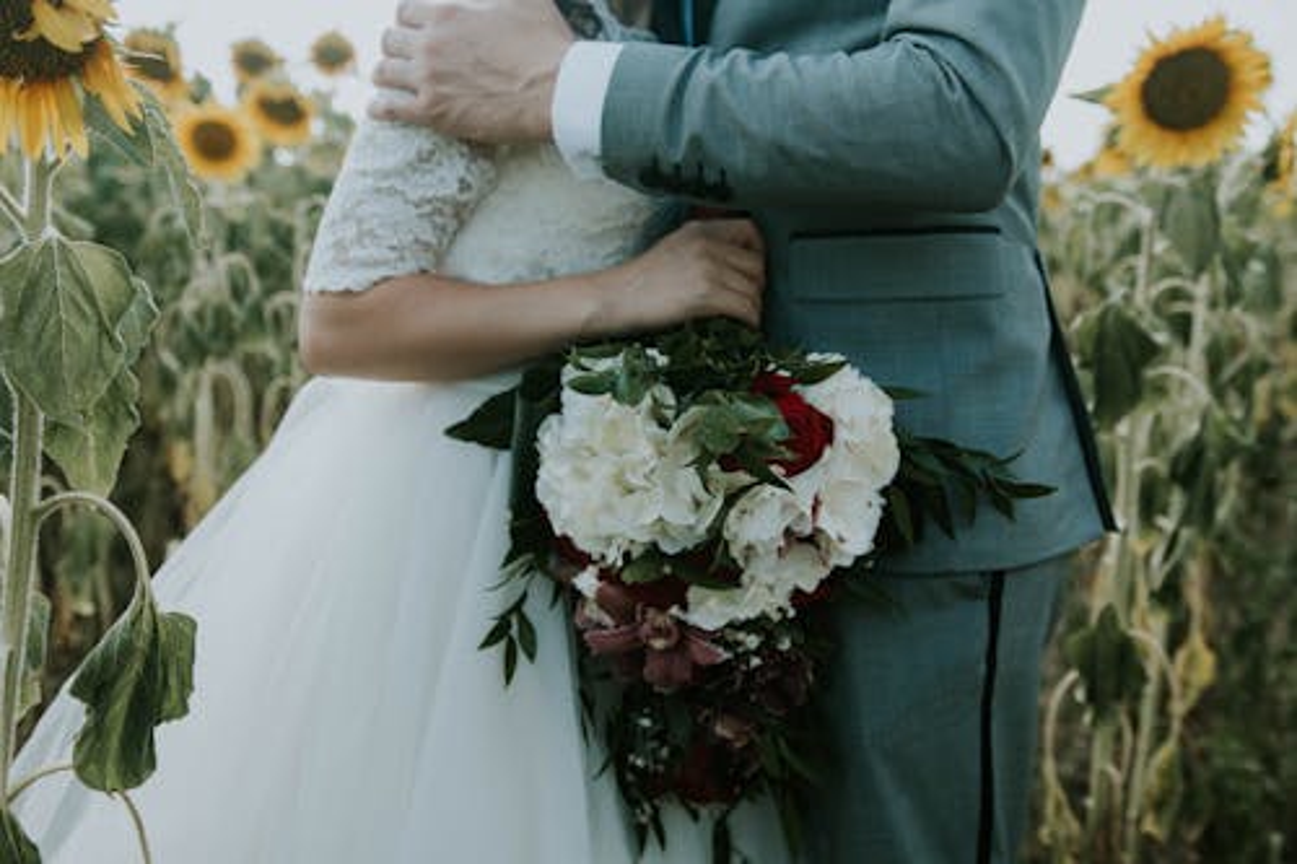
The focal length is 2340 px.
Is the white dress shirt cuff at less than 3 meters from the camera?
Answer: yes
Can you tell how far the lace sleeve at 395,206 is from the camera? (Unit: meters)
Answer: 1.72
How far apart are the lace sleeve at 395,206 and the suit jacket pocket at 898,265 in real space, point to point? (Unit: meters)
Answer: 0.37
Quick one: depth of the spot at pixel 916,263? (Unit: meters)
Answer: 1.70
